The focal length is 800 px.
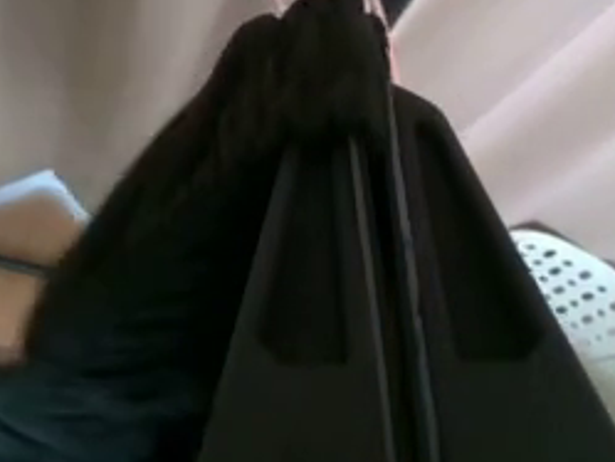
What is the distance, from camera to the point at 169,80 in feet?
3.291

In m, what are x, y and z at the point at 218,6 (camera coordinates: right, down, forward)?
(-0.104, -0.263, 0.915)

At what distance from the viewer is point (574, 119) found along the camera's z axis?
3.152 ft

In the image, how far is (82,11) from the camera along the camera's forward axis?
907 mm

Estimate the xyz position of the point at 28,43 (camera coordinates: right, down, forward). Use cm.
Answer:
(-33.9, -22.7, 95.0)

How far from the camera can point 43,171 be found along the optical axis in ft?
4.312

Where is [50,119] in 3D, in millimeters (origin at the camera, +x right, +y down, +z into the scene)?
(-376, -163, 1160)

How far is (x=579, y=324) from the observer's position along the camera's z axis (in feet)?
4.544

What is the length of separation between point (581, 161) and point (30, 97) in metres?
0.732

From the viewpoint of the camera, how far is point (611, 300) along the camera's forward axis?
4.340ft

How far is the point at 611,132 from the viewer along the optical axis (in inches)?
37.09

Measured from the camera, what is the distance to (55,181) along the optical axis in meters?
1.349

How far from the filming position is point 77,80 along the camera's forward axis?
103.7 centimetres
